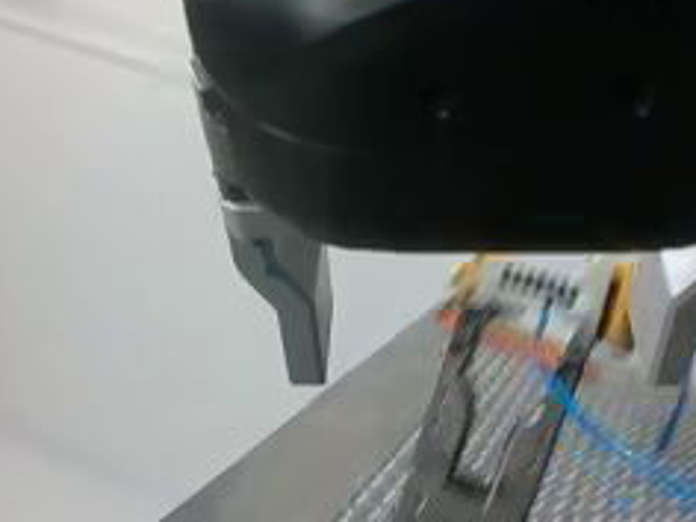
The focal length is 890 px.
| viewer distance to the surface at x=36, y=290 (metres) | 1.55 |
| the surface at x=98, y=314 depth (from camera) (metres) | 1.51 |
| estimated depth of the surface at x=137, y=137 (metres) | 1.41 |
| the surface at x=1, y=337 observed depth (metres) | 1.60 |
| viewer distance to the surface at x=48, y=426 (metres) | 1.59 |
